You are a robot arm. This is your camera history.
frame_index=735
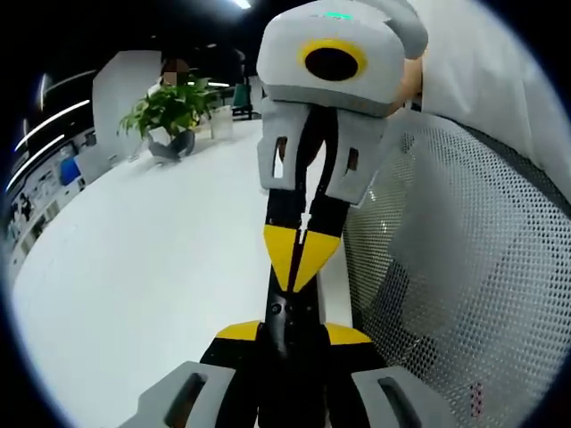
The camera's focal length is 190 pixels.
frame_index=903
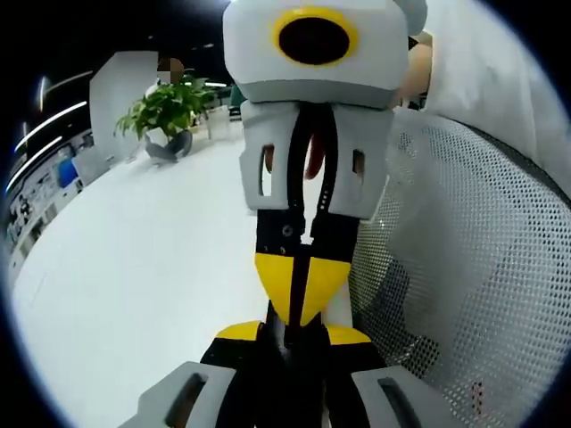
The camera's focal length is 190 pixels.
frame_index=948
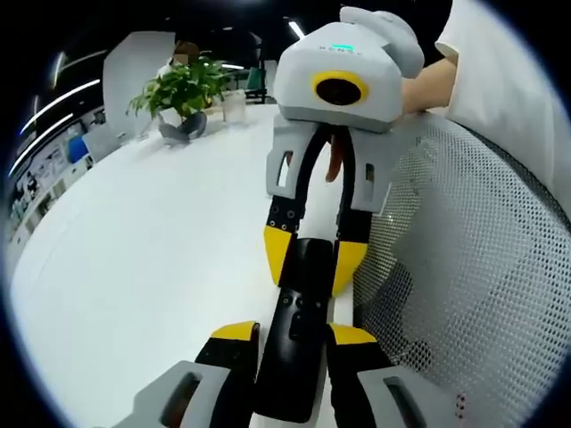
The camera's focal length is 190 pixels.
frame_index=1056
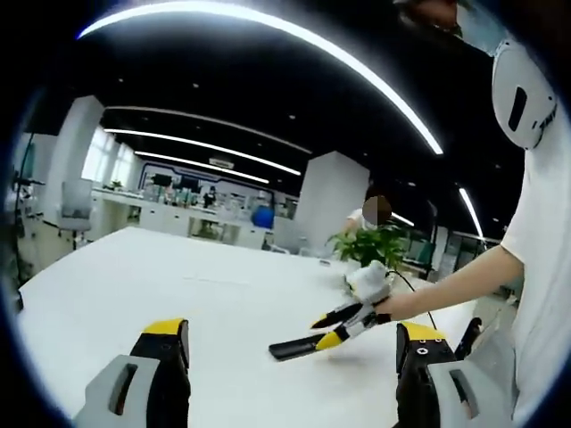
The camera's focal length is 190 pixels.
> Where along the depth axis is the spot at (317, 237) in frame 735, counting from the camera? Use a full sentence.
Relative to the camera, the spot at (317, 237) in frame 735 sits at a depth of 12.9 centimeters.
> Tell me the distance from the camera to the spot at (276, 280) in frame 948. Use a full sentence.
The spot at (276, 280) in frame 948 appears at a camera distance of 15.8 centimeters.
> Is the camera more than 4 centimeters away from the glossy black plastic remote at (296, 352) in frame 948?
yes
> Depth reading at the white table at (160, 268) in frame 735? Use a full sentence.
From the lens, the white table at (160, 268) in frame 735 is about 16.8 centimeters away.
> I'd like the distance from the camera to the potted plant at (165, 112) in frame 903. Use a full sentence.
The depth at the potted plant at (165, 112) in frame 903 is 42.6 centimeters.
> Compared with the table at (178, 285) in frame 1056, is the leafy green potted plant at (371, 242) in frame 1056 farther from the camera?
yes
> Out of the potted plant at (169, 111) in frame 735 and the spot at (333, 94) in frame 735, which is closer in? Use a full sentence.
Comparing how far the potted plant at (169, 111) in frame 735 and the spot at (333, 94) in frame 735 are from the camera, the nearer is the spot at (333, 94) in frame 735.
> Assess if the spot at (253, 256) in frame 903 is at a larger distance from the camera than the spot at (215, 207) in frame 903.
no
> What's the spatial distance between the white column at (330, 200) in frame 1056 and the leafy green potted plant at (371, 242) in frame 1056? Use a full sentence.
The Euclidean distance from the white column at (330, 200) in frame 1056 to the leafy green potted plant at (371, 242) in frame 1056 measures 203.6 centimeters.
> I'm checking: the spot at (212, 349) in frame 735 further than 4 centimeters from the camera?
yes
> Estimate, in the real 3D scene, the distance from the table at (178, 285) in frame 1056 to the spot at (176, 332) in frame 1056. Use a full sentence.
The distance separating the table at (178, 285) in frame 1056 and the spot at (176, 332) in frame 1056 is roughly 45.8 centimeters.
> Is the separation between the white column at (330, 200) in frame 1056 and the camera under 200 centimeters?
no
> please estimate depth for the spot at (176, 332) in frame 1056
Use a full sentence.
Along the camera's viewing axis, the spot at (176, 332) in frame 1056 is 7.8 centimeters out.
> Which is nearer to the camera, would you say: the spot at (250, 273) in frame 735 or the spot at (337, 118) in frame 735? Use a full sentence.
Of the spot at (250, 273) in frame 735 and the spot at (337, 118) in frame 735, the shallower in depth is the spot at (337, 118) in frame 735.
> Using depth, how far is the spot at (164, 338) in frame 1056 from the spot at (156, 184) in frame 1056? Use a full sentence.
A string stretched from the spot at (164, 338) in frame 1056 to the spot at (156, 184) in frame 1056 would measure 445.4 centimeters.
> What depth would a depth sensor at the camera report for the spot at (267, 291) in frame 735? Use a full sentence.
The distance from the camera to the spot at (267, 291) in frame 735 is 15.1 centimeters.
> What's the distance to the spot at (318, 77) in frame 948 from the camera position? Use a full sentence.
The depth of the spot at (318, 77) in frame 948 is 6.7 centimeters.
